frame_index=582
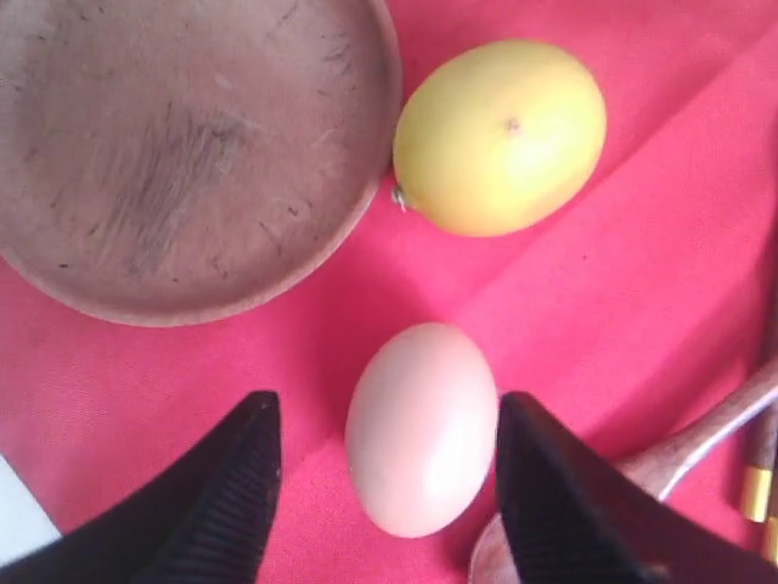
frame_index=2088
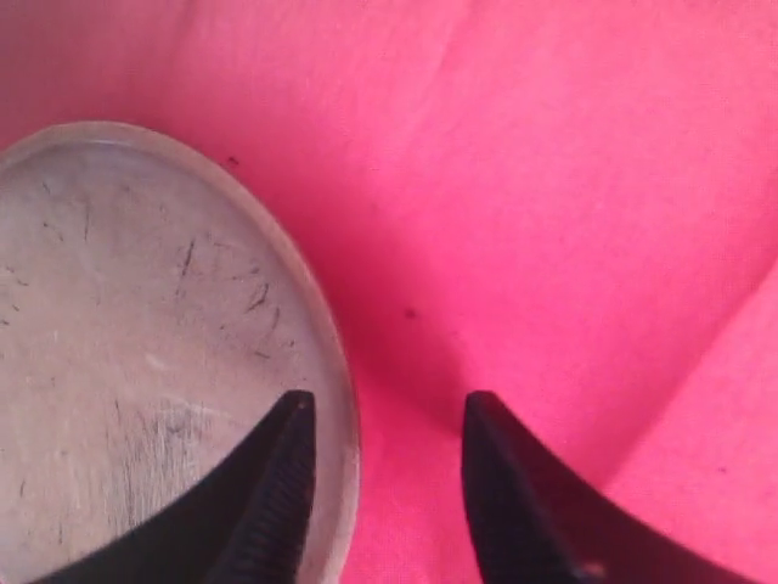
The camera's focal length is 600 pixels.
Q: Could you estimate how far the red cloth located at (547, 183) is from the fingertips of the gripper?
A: 6.0 centimetres
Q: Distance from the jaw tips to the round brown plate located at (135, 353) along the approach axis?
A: 4.2 centimetres
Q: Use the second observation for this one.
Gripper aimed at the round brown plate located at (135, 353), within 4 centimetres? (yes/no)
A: No
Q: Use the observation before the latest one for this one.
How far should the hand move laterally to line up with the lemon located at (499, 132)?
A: Right 2.8 centimetres
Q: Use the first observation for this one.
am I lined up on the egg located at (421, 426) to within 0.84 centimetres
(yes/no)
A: No
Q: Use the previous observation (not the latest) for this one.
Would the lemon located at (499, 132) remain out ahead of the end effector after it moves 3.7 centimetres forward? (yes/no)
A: Yes
